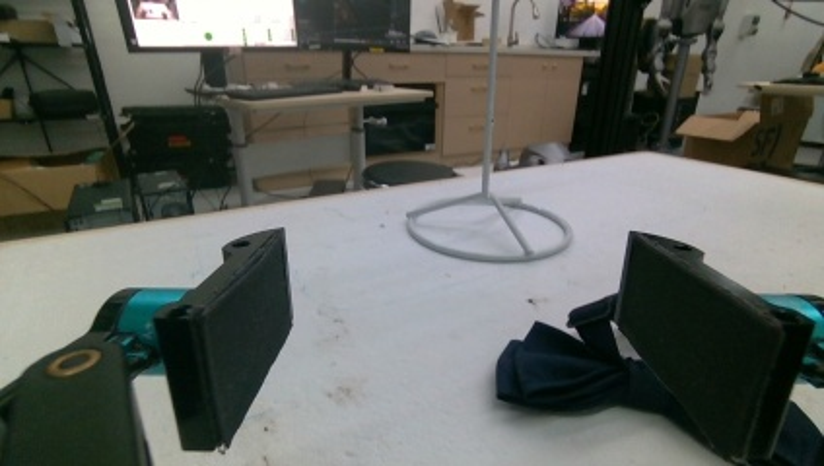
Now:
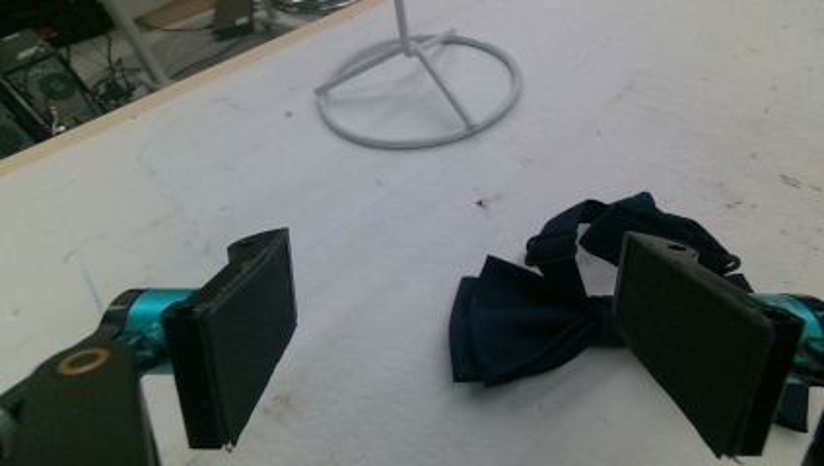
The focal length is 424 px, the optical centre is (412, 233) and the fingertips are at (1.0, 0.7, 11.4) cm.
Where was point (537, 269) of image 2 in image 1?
[576, 331]
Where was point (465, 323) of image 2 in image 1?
[511, 361]
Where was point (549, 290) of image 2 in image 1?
[588, 350]
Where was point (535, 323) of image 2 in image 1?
[572, 367]
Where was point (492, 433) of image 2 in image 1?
[526, 449]
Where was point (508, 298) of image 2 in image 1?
[550, 351]
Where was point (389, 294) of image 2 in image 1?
[447, 341]
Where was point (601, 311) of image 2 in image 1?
[630, 366]
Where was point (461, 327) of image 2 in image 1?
[507, 364]
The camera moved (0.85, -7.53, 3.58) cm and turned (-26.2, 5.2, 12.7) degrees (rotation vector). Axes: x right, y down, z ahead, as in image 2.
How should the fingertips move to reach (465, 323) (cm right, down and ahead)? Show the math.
Match in image 1: (511, 361)
Lens distortion: small
With the camera's turn undone = (511, 361) rotated by (26.2, -5.2, -12.7) degrees = (473, 144)
Parallax in y = 144 - 323 = -179 px
Pixels from centre = 144 - 233 = -89 px
Depth = (focal length * move down - pixels from centre * move ahead) / parallax = (424 * (-7.53) - (-89) * 3.58) / (-179) = (-3192.72 - (-318.62)) / (-179) = -2874.1 / (-179) = 16.1 cm
Right of the camera = (x - centre x) * depth / focal length = (465 - 412) * 16.1 / 424 = 2.0 cm
Down from the camera = (y - centre y) * depth / focal length = (323 - 233) * 16.1 / 424 = 3.4 cm
Offset = (right, down, depth) - fingertips = (2.0, 3.4, 16.1) - (1.0, 0.7, 11.4) = (1.0, 2.7, 4.7) cm
Between the fingers? no
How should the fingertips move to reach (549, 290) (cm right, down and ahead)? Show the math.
Match in image 1: (588, 350)
Lens distortion: small
With the camera's turn undone = (588, 350) rotated by (26.2, -5.2, -12.7) degrees = (543, 117)
Parallax in y = 117 - 290 = -173 px
Pixels from centre = 117 - 233 = -116 px
Depth = (focal length * move down - pixels from centre * move ahead) / parallax = (424 * (-7.53) - (-116) * 3.58) / (-173) = (-3192.72 - (-415.28)) / (-173) = -2777.44 / (-173) = 16.1 cm
Right of the camera = (x - centre x) * depth / focal length = (549 - 412) * 16.1 / 424 = 5.2 cm
Down from the camera = (y - centre y) * depth / focal length = (290 - 233) * 16.1 / 424 = 2.2 cm
Offset = (right, down, depth) - fingertips = (5.2, 2.2, 16.1) - (1.0, 0.7, 11.4) = (4.2, 1.5, 4.7) cm
Between the fingers? no
